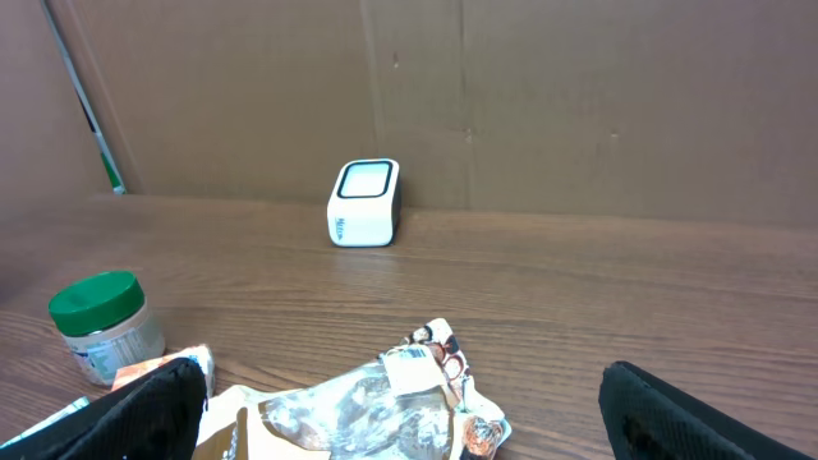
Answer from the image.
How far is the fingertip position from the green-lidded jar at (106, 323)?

35.6 cm

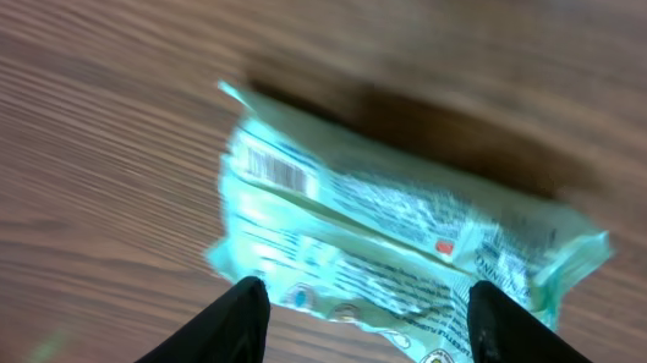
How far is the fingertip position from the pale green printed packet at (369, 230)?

3.4 cm

